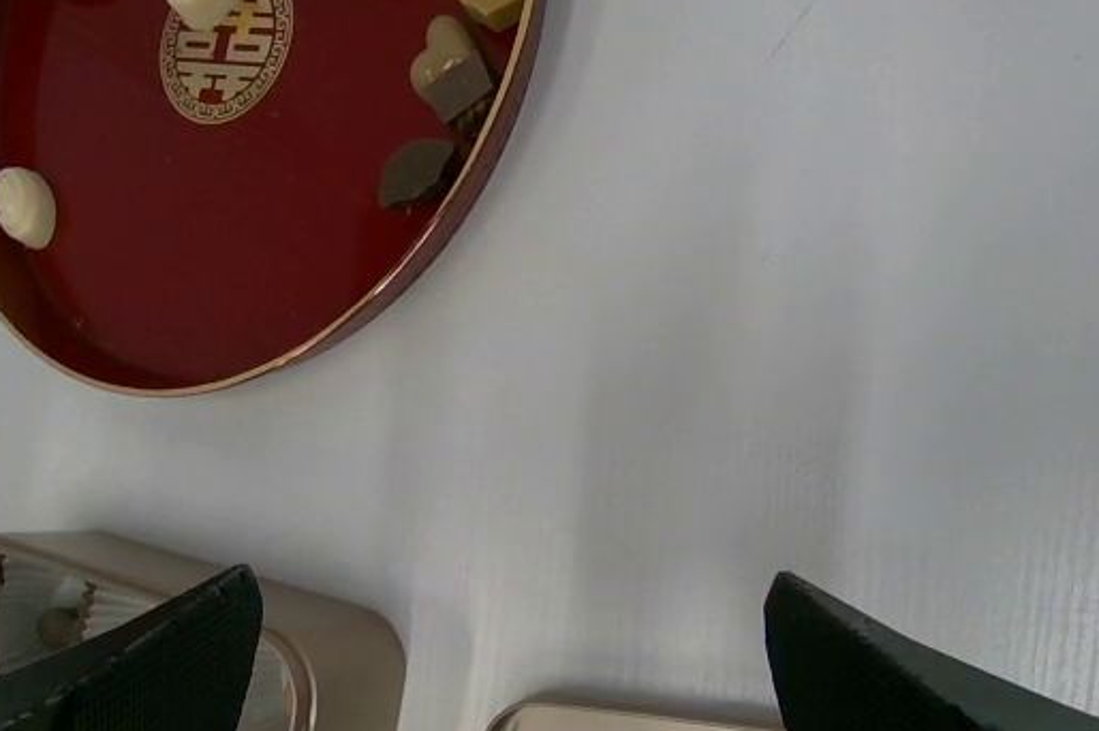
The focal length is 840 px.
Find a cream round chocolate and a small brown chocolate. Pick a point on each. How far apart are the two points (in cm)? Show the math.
Cream round chocolate: pixel (20, 195), depth ≈ 37.2 cm
Small brown chocolate: pixel (424, 167), depth ≈ 28.9 cm
Difference in the image plane ≈ 19.3 cm
Depth difference = 37.2 − 28.9 = 8.3 cm
Total distance = √(difference in the image plane² + depth difference²) = √(19.3² + 8.3²) = 21.0 cm
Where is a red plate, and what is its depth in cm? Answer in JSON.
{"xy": [225, 242], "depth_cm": 33.8}
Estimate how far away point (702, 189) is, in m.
0.266
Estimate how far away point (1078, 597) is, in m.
0.224
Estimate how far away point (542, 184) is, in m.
0.288
